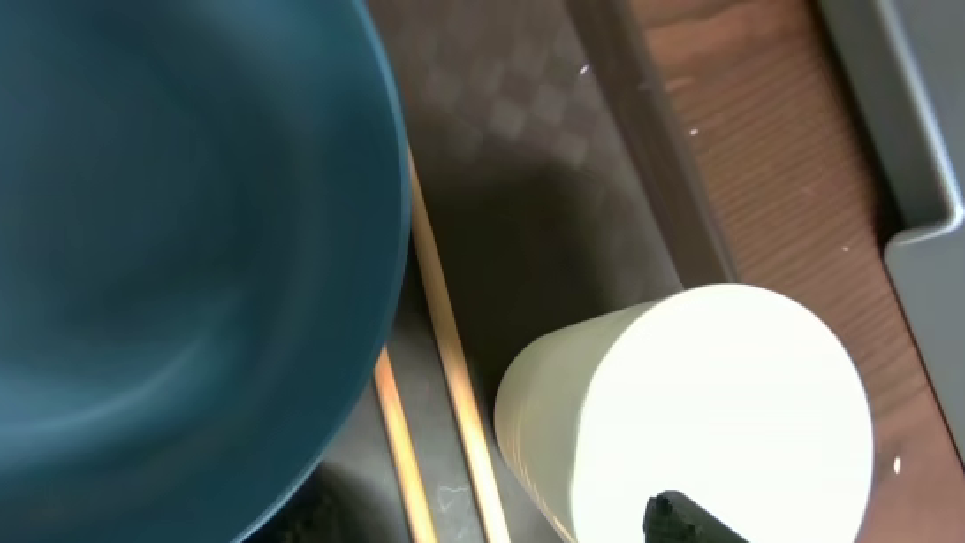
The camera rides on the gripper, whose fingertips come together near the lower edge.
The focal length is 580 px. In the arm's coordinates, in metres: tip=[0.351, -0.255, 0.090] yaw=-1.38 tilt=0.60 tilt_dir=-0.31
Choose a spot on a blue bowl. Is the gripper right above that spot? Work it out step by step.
Blue bowl: at (161, 160)
Going straight down, the gripper lands at: (393, 442)
Gap right in the picture ≈ -0.068 m
Gap up in the picture ≈ 0.083 m
Picture right, in the arm's axes = (cos(yaw), sin(yaw)) = (cos(-1.38), sin(-1.38)) = (0.190, -0.982)
Picture up, in the arm's axes = (-sin(yaw), cos(yaw)) = (0.982, 0.190)
Move = gap right * picture right + gap up * picture up = -0.068 * (0.190, -0.982) + 0.083 * (0.982, 0.190) = (0.069, 0.083) m
Goal = tip + move = (0.351, -0.255) + (0.069, 0.083) = (0.420, -0.172) m
Length of the move = sqrt(0.069^2 + 0.083^2) = 0.108 m
Lined up (within 0.02 m)? 0.108 >= 0.02, so no
